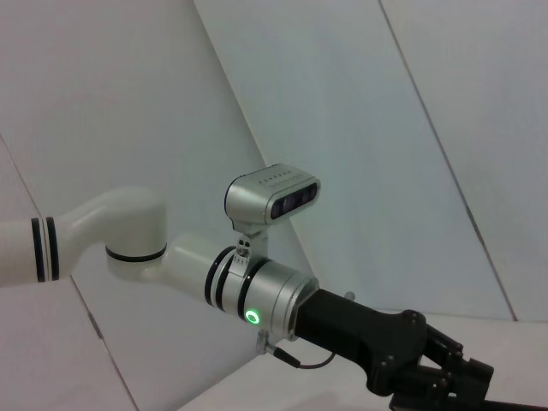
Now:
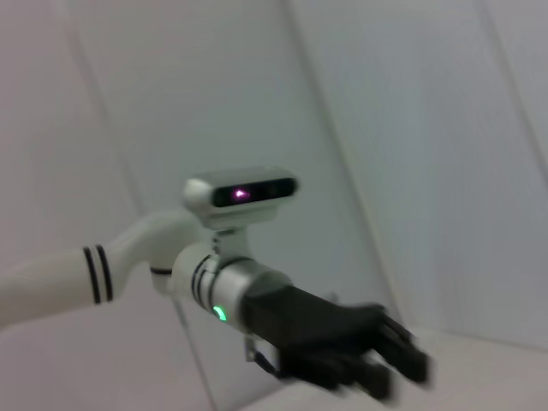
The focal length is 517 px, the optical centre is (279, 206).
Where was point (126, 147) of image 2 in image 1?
[15, 160]
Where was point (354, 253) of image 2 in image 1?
[274, 243]
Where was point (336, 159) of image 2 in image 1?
[245, 151]
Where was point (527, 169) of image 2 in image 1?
[422, 144]
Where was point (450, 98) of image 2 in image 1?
[346, 82]
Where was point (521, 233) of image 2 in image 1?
[424, 206]
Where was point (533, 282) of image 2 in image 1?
[440, 252]
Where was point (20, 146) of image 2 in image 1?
out of view
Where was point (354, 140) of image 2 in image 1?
[261, 131]
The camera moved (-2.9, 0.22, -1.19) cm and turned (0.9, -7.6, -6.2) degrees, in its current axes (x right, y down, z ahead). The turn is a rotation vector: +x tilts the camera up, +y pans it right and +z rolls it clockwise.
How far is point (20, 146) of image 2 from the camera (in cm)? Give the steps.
Same point in image 1: out of view, so can't triangulate
Estimated depth ≈ 77.1 cm
